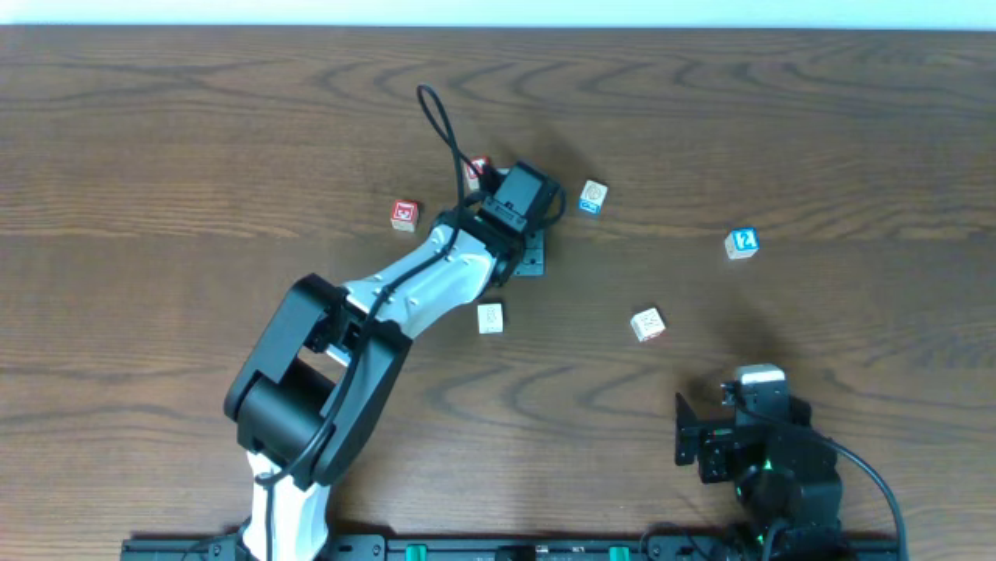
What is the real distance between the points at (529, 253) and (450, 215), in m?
0.199
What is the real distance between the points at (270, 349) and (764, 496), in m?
0.444
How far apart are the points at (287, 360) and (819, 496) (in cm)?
43.6
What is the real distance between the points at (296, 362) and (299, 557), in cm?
23.4
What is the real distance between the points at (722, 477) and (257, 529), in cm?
46.5
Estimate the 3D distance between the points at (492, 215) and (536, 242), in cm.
13.0
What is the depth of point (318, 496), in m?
0.608
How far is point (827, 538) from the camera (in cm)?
61.5
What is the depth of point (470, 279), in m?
0.628
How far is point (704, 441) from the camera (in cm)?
72.0
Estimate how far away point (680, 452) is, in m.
0.752
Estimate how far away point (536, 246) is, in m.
0.845
